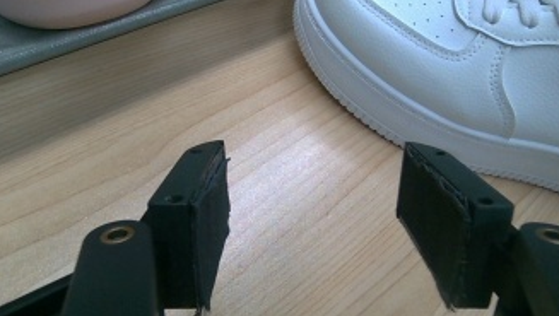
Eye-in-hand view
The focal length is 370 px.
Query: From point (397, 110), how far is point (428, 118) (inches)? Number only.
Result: 0.6
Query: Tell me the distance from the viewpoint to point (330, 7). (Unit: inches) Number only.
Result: 7.8
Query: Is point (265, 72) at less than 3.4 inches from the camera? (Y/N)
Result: N
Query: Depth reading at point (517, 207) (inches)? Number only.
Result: 8.1
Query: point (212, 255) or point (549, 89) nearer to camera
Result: point (212, 255)
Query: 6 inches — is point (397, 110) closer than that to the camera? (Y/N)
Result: N
